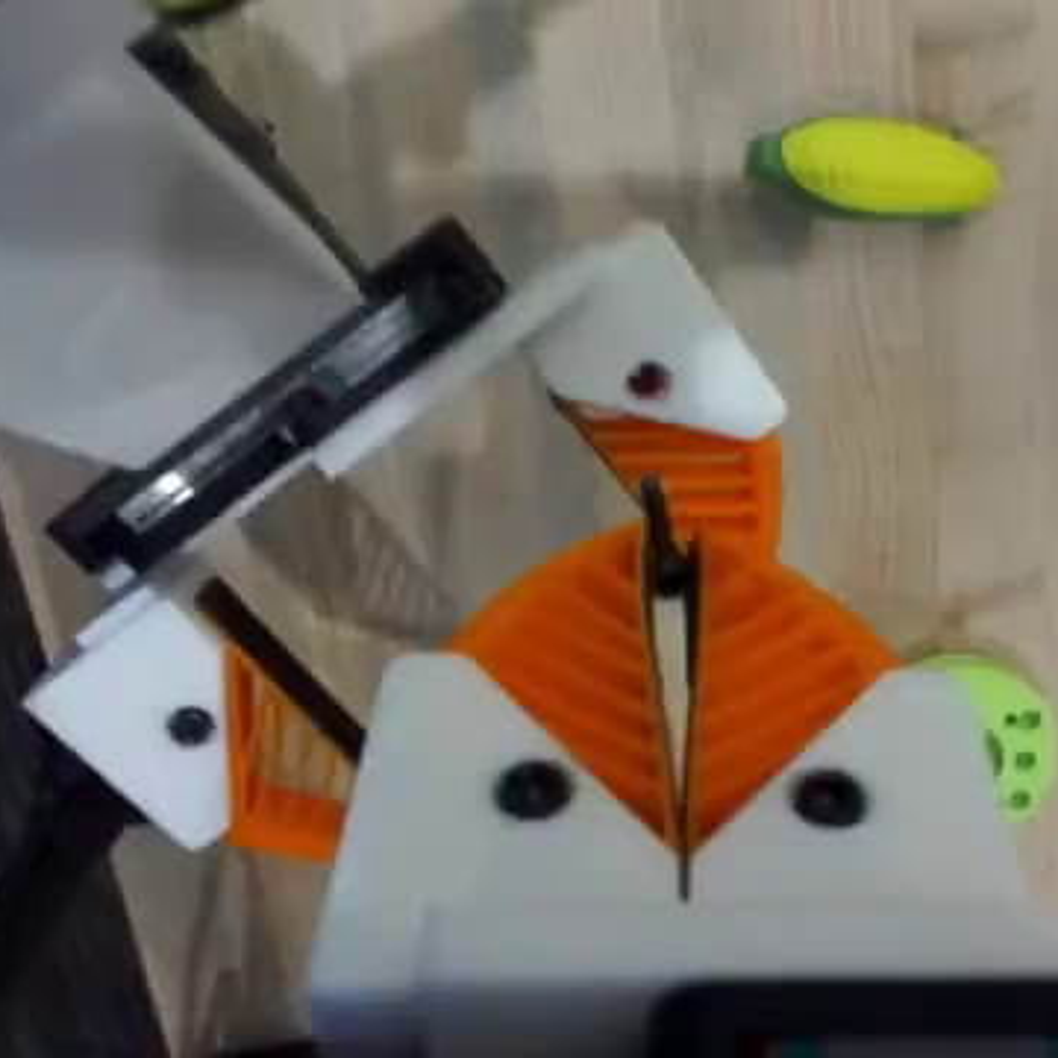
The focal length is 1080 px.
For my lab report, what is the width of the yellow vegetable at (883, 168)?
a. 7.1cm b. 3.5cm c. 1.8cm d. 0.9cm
b.
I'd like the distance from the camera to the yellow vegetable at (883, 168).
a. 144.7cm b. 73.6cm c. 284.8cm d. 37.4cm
d.
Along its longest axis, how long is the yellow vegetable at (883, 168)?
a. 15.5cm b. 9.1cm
b.
